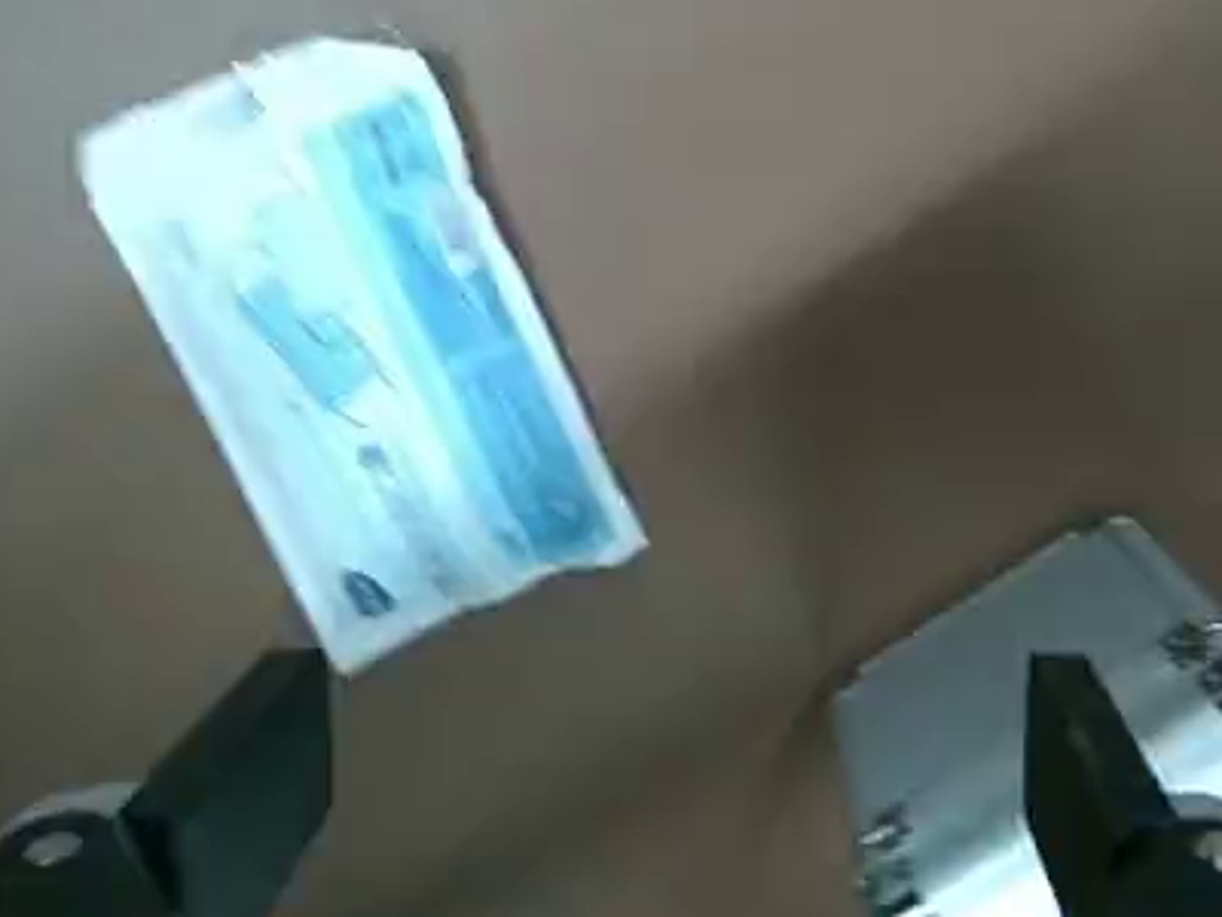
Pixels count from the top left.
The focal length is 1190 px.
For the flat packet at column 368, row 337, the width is 0.14 m.
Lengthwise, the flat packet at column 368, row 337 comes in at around 0.24 m.
